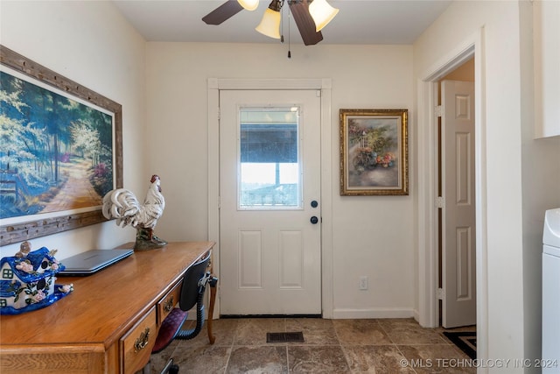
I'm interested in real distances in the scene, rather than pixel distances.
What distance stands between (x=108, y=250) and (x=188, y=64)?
1646mm

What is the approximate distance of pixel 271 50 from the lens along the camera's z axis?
2303mm

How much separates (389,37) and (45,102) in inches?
95.6

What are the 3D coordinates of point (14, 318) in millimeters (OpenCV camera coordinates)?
(-882, 436, 867)

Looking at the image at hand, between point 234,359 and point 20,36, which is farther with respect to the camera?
point 234,359

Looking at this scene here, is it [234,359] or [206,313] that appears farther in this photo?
[206,313]

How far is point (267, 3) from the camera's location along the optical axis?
1810 millimetres

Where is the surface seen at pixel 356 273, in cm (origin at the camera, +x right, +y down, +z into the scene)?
(69, 78, 234)

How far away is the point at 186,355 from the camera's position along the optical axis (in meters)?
1.84

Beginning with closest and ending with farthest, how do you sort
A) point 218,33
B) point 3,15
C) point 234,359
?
point 3,15, point 234,359, point 218,33

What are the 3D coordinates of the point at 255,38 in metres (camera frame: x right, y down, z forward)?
(-0.20, -1.26, 2.21)

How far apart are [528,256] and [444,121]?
3.94 feet

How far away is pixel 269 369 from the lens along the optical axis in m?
1.71

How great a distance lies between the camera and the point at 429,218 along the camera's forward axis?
7.06ft

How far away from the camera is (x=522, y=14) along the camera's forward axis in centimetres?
129

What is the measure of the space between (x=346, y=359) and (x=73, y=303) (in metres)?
1.66

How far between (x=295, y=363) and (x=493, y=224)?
1.49 meters

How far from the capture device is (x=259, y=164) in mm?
2330

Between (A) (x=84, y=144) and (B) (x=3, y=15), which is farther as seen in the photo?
(A) (x=84, y=144)

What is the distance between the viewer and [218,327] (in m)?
2.19

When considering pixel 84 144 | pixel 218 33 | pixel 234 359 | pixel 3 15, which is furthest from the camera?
pixel 218 33

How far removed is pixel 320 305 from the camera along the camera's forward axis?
2.34 m

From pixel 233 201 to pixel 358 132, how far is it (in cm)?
126
